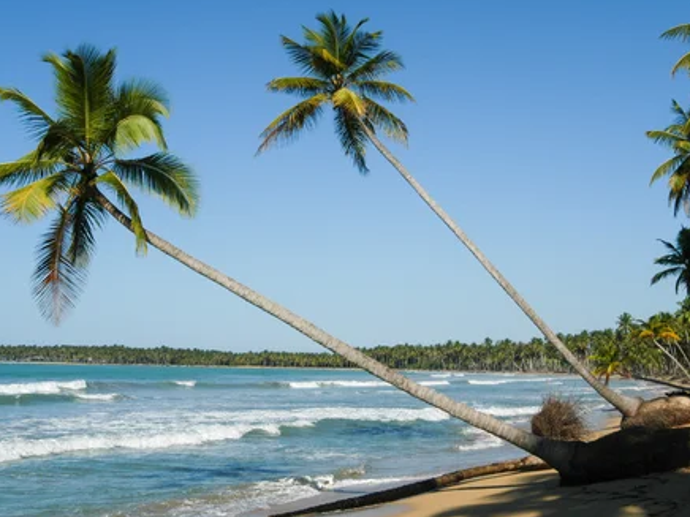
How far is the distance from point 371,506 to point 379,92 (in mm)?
10541

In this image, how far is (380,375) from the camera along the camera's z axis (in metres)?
11.2

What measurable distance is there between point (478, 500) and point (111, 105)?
27.1ft

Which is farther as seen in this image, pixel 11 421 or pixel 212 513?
pixel 11 421

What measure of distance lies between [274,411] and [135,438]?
14.1m

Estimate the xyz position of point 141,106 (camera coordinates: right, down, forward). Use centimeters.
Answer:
(-321, -241, 1196)

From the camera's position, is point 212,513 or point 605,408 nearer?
point 212,513

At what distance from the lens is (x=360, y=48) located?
18.7 m

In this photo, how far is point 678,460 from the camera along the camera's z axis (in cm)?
953

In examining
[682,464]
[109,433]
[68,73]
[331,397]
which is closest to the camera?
[682,464]

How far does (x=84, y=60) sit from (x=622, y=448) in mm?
9507

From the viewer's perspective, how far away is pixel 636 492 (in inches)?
342

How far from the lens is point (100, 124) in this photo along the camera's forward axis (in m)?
11.4

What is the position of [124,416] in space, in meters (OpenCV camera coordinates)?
(-10.16, 7.29, 35.04)

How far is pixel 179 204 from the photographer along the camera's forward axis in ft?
40.5

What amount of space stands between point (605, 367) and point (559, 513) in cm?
5353

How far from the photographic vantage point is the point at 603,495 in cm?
899

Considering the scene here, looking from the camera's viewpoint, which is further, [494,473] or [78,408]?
[78,408]

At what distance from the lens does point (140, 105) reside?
11.9 meters

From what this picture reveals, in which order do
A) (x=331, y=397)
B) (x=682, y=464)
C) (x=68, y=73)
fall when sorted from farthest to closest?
1. (x=331, y=397)
2. (x=68, y=73)
3. (x=682, y=464)

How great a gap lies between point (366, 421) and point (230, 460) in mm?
13910

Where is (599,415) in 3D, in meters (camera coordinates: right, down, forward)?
(11.55, 7.12, 33.78)

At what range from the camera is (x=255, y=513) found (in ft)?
43.7
